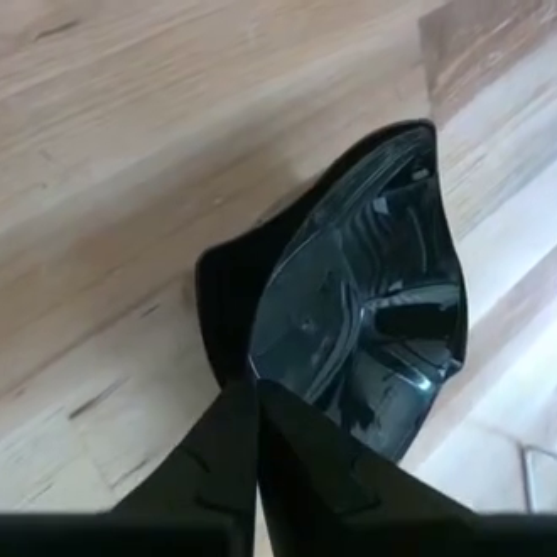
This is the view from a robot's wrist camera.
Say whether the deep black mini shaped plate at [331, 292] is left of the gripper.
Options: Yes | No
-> No
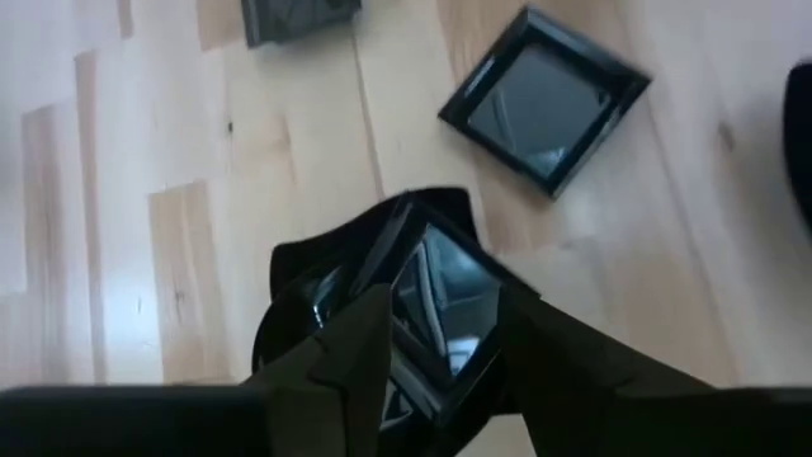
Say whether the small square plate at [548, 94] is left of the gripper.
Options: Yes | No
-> No
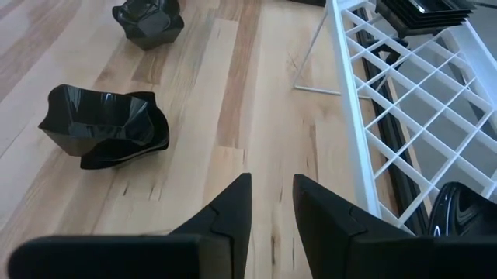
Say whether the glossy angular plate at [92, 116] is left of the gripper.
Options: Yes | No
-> Yes
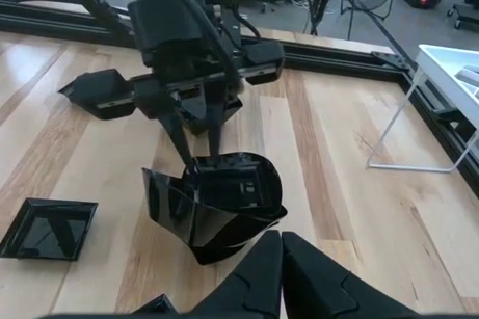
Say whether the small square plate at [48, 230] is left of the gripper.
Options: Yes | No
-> Yes
